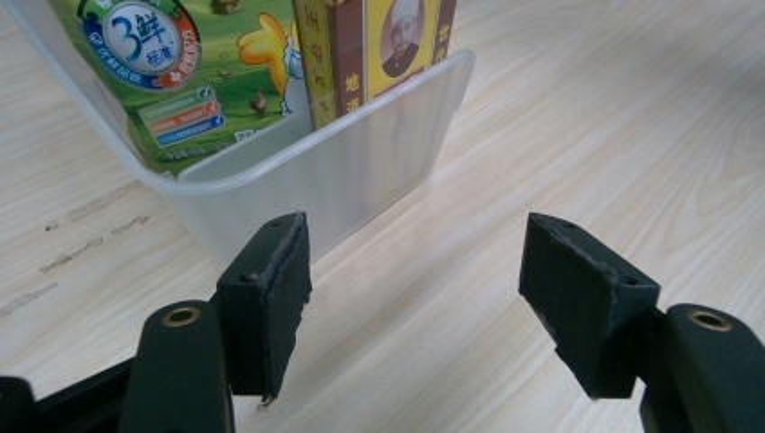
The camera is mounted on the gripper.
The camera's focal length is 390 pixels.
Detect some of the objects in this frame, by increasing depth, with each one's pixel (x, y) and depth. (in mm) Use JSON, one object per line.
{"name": "translucent plastic bin", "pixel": [343, 174], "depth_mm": 147}
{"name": "green snack bag", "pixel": [192, 80], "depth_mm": 171}

